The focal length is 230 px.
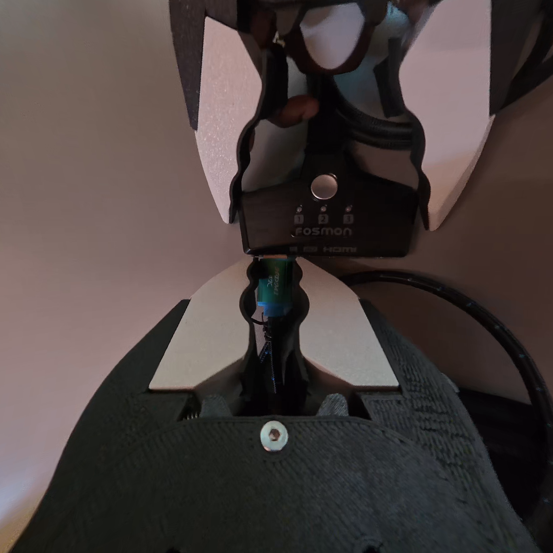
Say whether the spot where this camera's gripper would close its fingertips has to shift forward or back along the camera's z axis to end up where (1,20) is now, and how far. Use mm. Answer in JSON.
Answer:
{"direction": "forward", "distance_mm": 93}

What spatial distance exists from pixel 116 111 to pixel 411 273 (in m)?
0.26

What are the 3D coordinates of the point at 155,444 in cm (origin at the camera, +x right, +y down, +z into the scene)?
(-2.5, 3.5, 4.8)

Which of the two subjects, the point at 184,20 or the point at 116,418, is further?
the point at 184,20

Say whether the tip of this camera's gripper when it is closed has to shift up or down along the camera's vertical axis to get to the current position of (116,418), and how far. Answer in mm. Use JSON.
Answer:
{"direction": "down", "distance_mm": 44}

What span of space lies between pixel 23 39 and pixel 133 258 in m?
0.27

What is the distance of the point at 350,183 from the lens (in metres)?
0.13

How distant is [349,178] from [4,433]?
0.29 m

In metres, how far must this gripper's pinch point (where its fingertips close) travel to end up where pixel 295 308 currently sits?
0.04

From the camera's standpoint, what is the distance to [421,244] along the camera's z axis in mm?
136

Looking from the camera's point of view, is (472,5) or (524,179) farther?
(524,179)

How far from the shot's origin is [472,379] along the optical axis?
0.12 m

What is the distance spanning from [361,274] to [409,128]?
0.296ft

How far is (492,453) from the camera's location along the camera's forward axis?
100 mm

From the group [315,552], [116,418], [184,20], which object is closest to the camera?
[315,552]

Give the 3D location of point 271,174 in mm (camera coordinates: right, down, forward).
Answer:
(-3, -70, 160)

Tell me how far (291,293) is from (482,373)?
10.8 cm

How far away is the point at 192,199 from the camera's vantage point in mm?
169

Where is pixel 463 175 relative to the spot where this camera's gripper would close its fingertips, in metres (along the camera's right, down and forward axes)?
(0.084, -0.035, -0.041)

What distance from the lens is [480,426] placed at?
0.344 feet

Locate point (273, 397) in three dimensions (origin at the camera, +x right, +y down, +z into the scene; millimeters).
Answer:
(-2, 69, 133)

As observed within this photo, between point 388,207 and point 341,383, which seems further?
point 388,207

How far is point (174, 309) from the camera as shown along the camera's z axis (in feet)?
0.29

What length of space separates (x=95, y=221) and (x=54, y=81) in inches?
5.91

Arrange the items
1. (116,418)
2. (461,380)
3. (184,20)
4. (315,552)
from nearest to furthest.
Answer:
(315,552) < (116,418) < (184,20) < (461,380)

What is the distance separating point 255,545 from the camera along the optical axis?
37mm

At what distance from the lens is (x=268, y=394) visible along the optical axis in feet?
0.44
